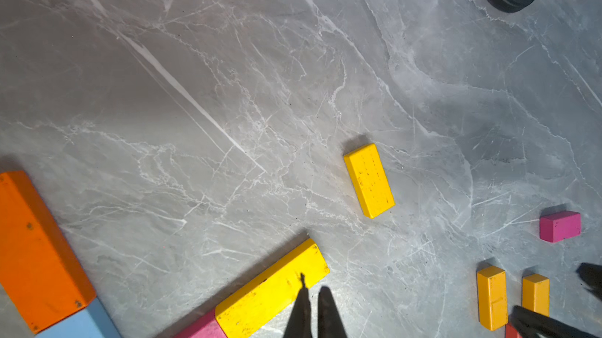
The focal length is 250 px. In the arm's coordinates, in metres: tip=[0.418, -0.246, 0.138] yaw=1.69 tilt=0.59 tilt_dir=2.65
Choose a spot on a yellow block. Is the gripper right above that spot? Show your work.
Yellow block: at (244, 312)
Where the gripper would land: (266, 226)
Offset right in the image ~ -0.019 m
Offset up in the image ~ -0.058 m
Image right, in the arm's axes = (cos(yaw), sin(yaw)) = (cos(1.69), sin(1.69)) = (-0.119, 0.993)
Image up, in the arm's axes = (-sin(yaw), cos(yaw)) = (-0.993, -0.119)
Move = offset right * image right + offset up * image up = -0.019 * (-0.119, 0.993) + (-0.058) * (-0.993, -0.119) = (0.060, -0.012) m
Goal = tip + move = (0.418, -0.246) + (0.060, -0.012) = (0.478, -0.258) m
Length of the move = sqrt(0.060**2 + (-0.012)**2) = 0.061 m
Lined up (within 0.02 m)? 0.061 >= 0.02, so no
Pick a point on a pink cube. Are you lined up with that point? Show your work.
Pink cube: at (559, 226)
Where the gripper would land: (266, 226)
Offset right in the image ~ 0.378 m
Offset up in the image ~ -0.031 m
Image right, in the arm's axes = (cos(yaw), sin(yaw)) = (cos(1.69), sin(1.69)) = (-0.119, 0.993)
Image up, in the arm's axes = (-sin(yaw), cos(yaw)) = (-0.993, -0.119)
Move = offset right * image right + offset up * image up = 0.378 * (-0.119, 0.993) + (-0.031) * (-0.993, -0.119) = (-0.014, 0.379) m
Goal = tip + move = (0.418, -0.246) + (-0.014, 0.379) = (0.404, 0.133) m
Length of the move = sqrt((-0.014)**2 + 0.379**2) = 0.379 m
Lined up (within 0.02 m)? 0.379 >= 0.02, so no
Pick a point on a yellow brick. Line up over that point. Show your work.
Yellow brick: at (491, 277)
Where the gripper would land: (266, 226)
Offset right in the image ~ 0.252 m
Offset up in the image ~ -0.074 m
Image right, in the arm's axes = (cos(yaw), sin(yaw)) = (cos(1.69), sin(1.69)) = (-0.119, 0.993)
Image up, in the arm's axes = (-sin(yaw), cos(yaw)) = (-0.993, -0.119)
Move = offset right * image right + offset up * image up = 0.252 * (-0.119, 0.993) + (-0.074) * (-0.993, -0.119) = (0.043, 0.259) m
Goal = tip + move = (0.418, -0.246) + (0.043, 0.259) = (0.461, 0.013) m
Length of the move = sqrt(0.043**2 + 0.259**2) = 0.263 m
Already lined up (within 0.02 m)? 0.263 >= 0.02, so no
